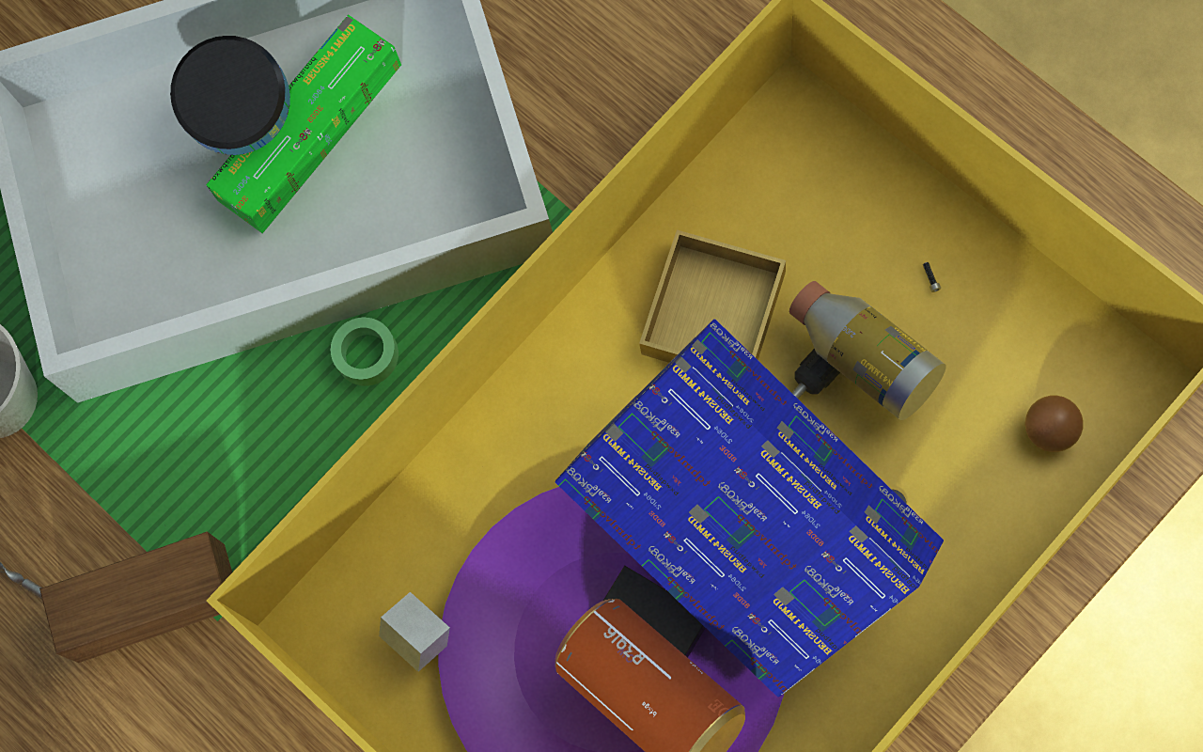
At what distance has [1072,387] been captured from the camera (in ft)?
4.850

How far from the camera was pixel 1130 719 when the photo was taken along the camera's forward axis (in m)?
2.052

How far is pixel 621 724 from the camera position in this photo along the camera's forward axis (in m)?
1.354

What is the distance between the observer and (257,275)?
1545 mm

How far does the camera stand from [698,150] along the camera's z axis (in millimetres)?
1542

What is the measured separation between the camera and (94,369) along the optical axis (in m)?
1.477

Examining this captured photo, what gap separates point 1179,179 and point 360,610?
1.147 metres

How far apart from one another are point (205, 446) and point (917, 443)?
527 mm

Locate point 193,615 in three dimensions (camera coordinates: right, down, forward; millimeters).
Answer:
(-293, 171, 1455)

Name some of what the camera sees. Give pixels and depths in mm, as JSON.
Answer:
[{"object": "tray", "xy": [710, 293], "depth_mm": 1514}]

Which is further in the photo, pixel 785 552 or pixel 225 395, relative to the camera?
pixel 225 395

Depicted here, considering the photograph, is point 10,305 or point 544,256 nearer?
point 544,256

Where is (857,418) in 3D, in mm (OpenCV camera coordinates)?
(187, 31, 1484)

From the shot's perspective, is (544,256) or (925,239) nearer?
(544,256)

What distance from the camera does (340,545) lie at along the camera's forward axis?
4.877 ft

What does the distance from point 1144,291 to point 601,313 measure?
1.287 feet

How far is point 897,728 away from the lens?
51.49 inches

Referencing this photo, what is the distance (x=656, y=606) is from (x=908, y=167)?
387 mm
